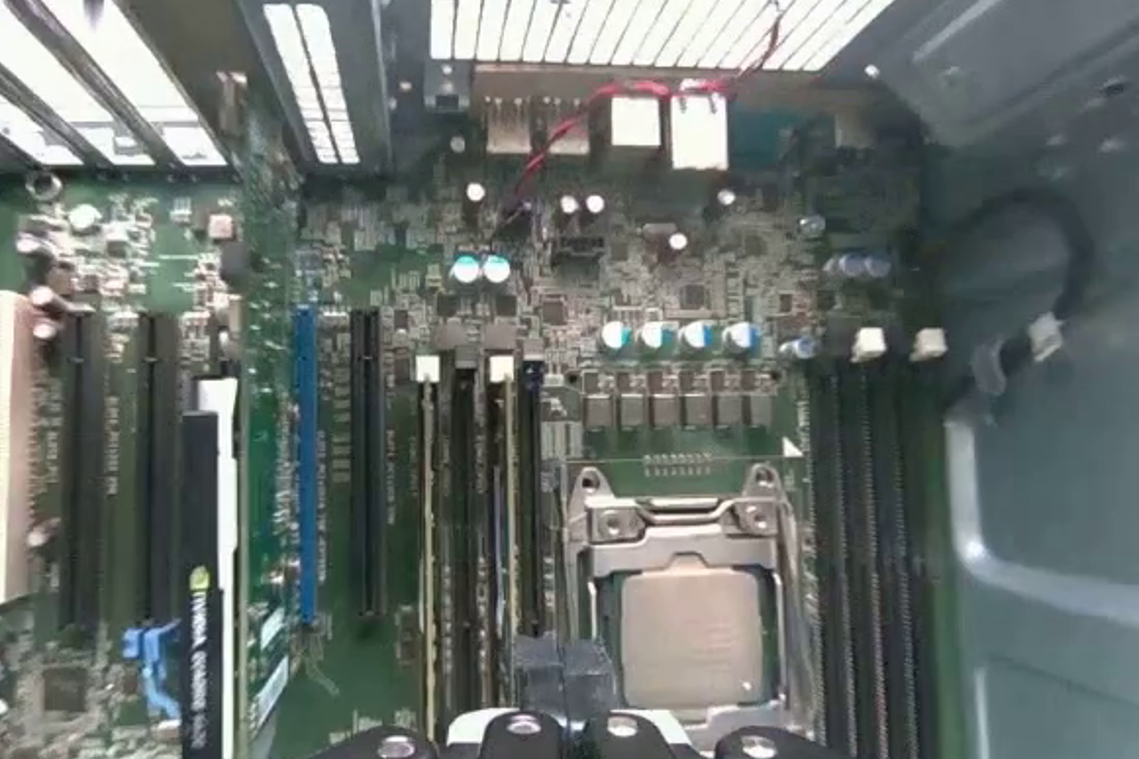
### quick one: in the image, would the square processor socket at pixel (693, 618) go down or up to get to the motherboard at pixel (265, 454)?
up

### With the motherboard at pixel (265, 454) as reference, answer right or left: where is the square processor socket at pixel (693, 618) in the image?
right

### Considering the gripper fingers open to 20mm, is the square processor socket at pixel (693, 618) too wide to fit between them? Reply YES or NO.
YES

